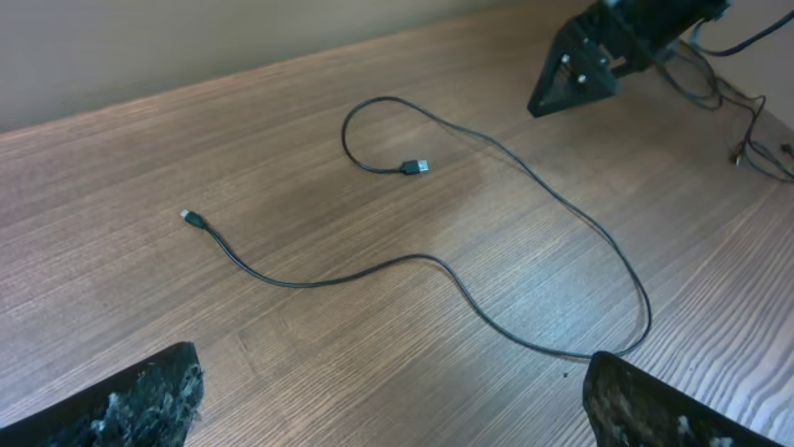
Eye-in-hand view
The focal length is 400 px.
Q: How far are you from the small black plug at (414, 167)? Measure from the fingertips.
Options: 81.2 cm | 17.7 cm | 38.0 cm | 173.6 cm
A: 38.0 cm
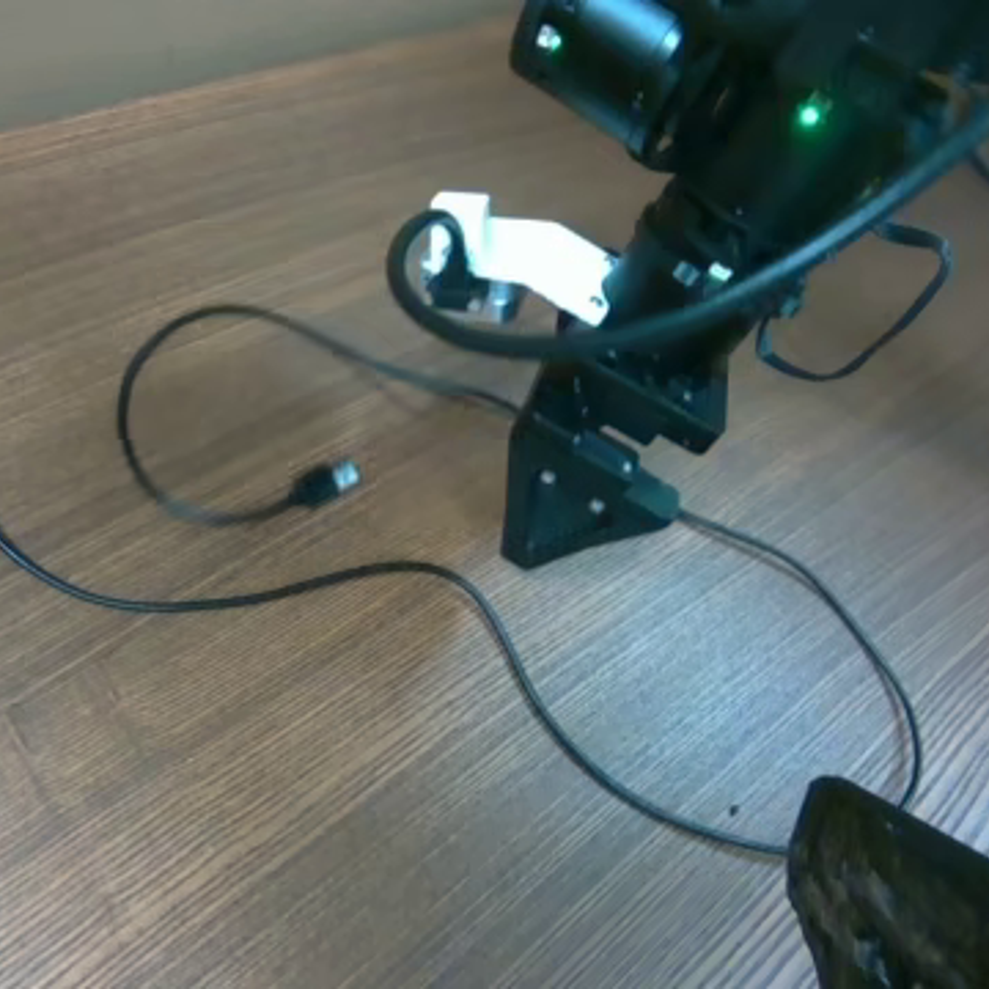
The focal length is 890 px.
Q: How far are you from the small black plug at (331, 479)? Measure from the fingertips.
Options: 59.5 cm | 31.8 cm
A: 31.8 cm
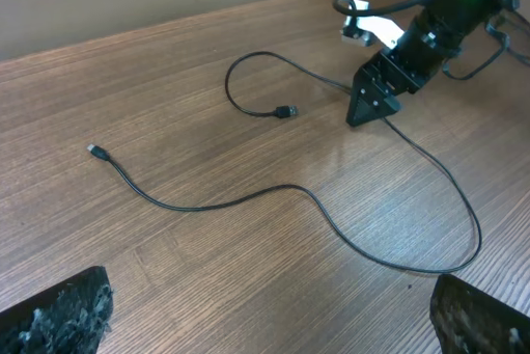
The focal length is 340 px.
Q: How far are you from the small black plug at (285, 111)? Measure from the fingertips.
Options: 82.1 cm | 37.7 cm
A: 37.7 cm
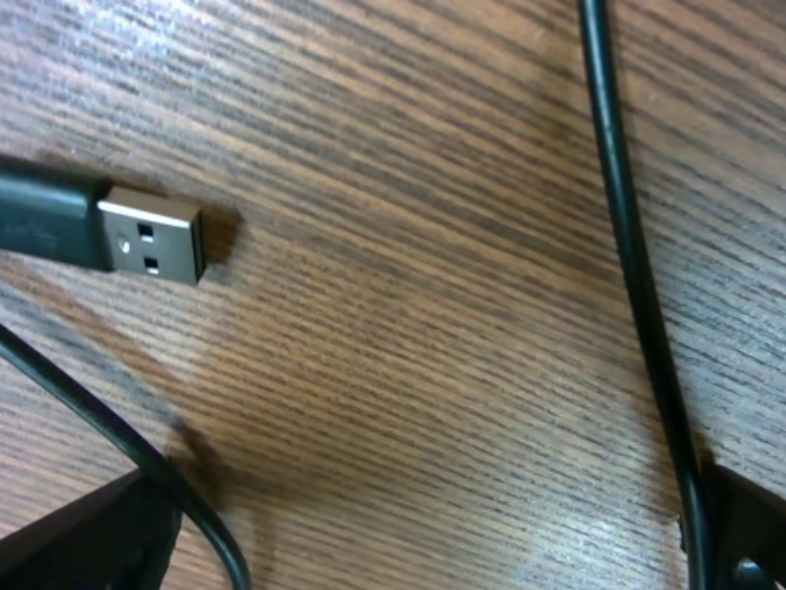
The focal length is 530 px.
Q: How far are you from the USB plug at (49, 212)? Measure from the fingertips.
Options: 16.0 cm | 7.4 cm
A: 7.4 cm
